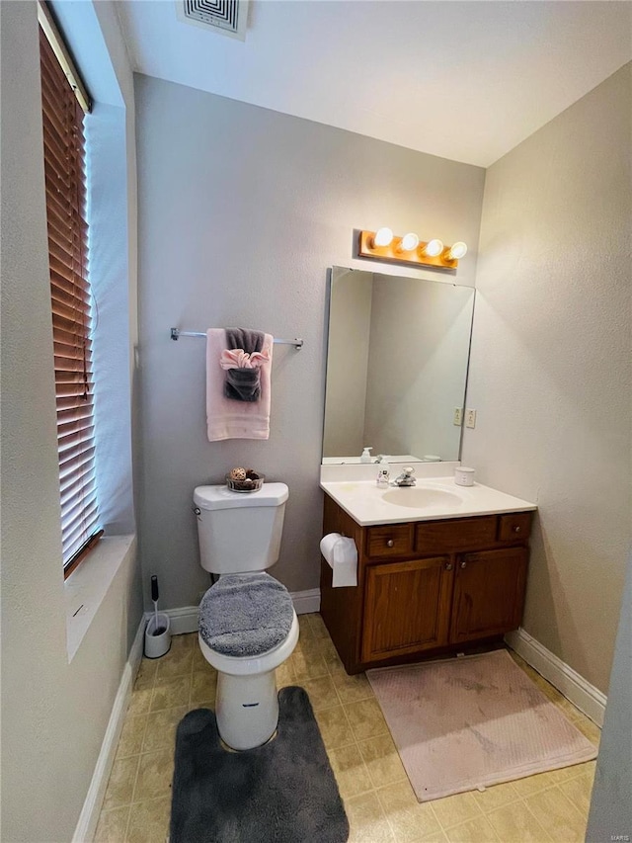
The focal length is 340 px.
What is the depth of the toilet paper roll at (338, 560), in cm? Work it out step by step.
Opposite edges: (338, 533), (338, 588)
Physical span across the view ≈ 23.1 cm
Span in pixels = 588 - 533 = 55 px
Depth = focal length * physical span / span in pixels = 340 * 23.1 / 55 = 142.8 cm
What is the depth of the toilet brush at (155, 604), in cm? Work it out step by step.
Opposite edges: (156, 575), (159, 634)
Physical span across the view ≈ 28.6 cm
Span in pixels = sqrt((159 - 156)^2 + (634 - 575)^2) = 59 px
Depth = focal length * physical span / span in pixels = 340 * 28.6 / 59 = 164.8 cm
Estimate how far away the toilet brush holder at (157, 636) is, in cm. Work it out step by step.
Opposite edges: (158, 613), (157, 659)
Physical span across the view ≈ 21.9 cm
Span in pixels = sqrt((158 - 157)^2 + (659 - 613)^2) = 46 px
Depth = focal length * physical span / span in pixels = 340 * 21.9 / 46 = 161.9 cm
